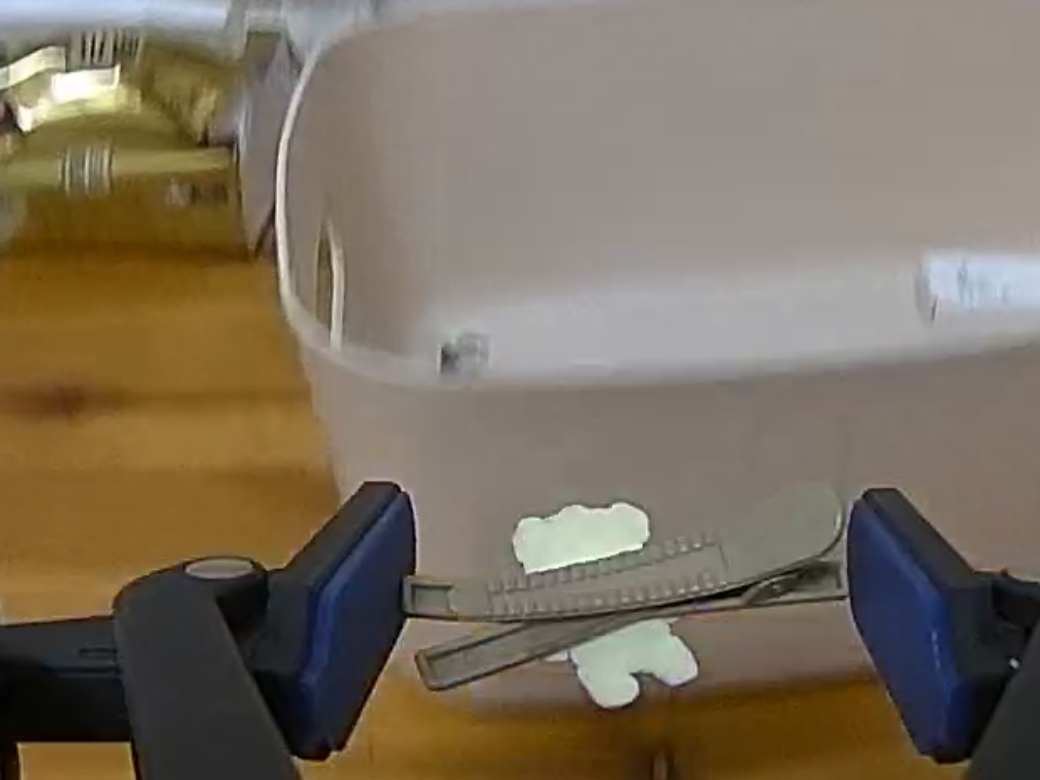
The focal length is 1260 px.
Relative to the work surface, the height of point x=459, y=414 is 10.8 cm.
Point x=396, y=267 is 3.2 cm above the work surface.
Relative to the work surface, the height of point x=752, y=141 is 6.2 cm.
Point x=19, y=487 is 0.0 cm above the work surface.
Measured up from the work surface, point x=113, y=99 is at 5.7 cm.
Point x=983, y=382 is 10.6 cm above the work surface.
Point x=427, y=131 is 7.7 cm above the work surface.
